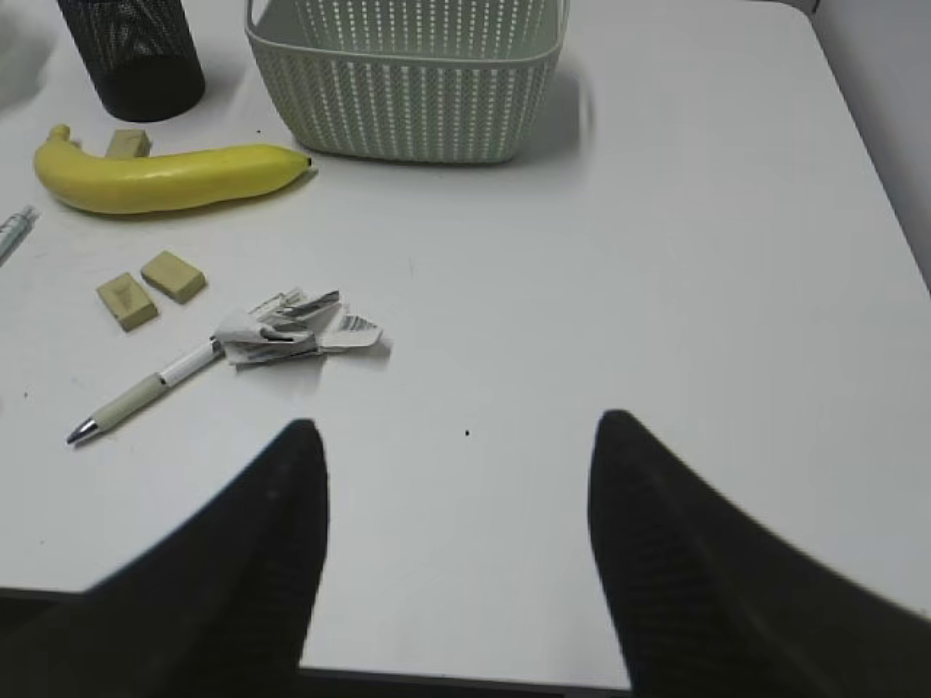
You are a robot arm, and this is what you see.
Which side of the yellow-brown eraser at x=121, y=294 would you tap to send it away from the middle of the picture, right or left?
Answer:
right
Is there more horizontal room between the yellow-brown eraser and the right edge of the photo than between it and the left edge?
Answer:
yes
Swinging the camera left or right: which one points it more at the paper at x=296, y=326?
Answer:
left
